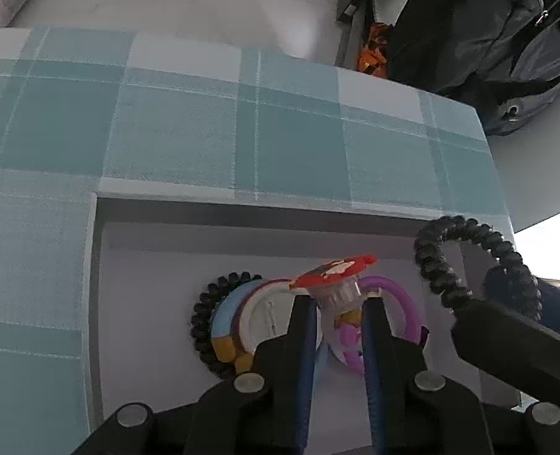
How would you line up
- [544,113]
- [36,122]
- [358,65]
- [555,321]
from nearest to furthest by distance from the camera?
[555,321]
[36,122]
[544,113]
[358,65]

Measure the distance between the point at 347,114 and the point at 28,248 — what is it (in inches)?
8.18

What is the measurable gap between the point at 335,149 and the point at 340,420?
6.24 inches

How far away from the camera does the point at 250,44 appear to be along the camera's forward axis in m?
0.824

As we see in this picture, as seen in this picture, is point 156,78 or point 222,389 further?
point 156,78

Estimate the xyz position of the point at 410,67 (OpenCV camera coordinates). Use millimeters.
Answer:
(171, -216, 459)

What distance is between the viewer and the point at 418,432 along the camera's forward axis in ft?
0.213

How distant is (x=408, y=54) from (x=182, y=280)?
45.5cm

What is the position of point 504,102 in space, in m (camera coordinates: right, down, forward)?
(0.248, -0.141, 0.356)

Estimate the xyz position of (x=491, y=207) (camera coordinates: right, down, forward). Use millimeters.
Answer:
(166, -15, 268)

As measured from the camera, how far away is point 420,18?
0.443 meters

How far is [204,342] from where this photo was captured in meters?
0.162

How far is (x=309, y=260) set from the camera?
19.6 centimetres

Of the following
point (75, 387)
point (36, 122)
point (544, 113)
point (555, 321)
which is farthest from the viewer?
point (544, 113)

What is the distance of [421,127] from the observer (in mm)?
268

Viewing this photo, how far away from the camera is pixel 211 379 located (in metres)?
0.162

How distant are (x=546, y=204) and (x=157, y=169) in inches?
17.55

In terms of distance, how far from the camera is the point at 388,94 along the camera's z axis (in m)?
0.267

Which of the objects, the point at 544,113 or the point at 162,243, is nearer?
the point at 162,243

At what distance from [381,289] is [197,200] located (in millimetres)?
114

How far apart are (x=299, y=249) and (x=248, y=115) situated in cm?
8.8

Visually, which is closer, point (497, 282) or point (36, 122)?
point (497, 282)

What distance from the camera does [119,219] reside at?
0.133 meters
